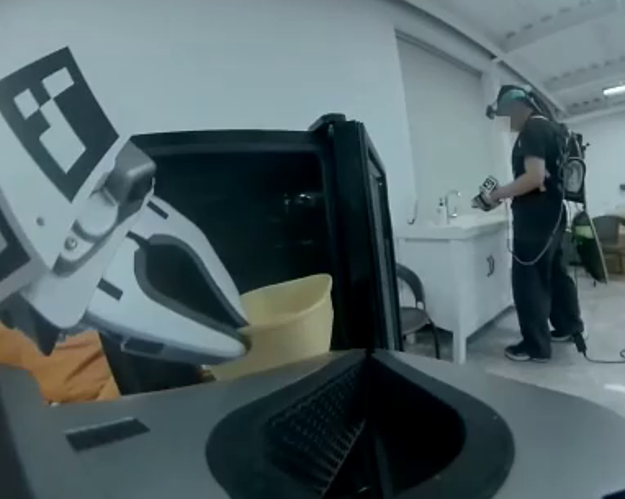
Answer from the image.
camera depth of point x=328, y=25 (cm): 121
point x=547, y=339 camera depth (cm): 91
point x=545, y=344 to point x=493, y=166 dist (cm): 212
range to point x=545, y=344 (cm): 91
